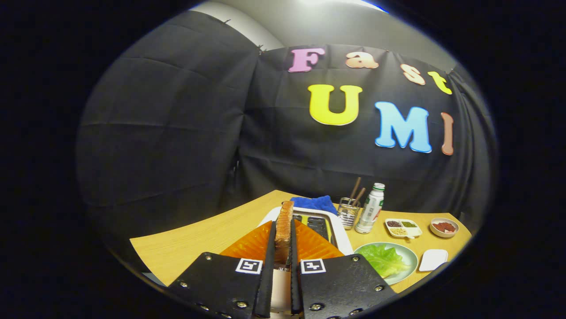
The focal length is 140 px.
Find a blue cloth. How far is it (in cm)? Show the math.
Location: (315, 203)
Edges: (292, 197), (334, 206)
Size in pixels = sqrt((334 - 292)**2 + (206 - 197)**2) = 43 px
Physical size ~ 16.7 cm
Depth = focal length * physical size / size in pixels = 140 * 16.7 / 43 = 54.4 cm
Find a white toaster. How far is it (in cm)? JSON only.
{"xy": [338, 230], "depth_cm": 18.0}
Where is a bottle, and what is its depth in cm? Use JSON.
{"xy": [370, 209], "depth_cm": 39.6}
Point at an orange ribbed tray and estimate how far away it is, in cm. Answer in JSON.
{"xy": [250, 243], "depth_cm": 8.9}
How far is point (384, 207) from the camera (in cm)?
66.0
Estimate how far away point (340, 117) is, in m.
0.742
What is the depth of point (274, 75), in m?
0.907
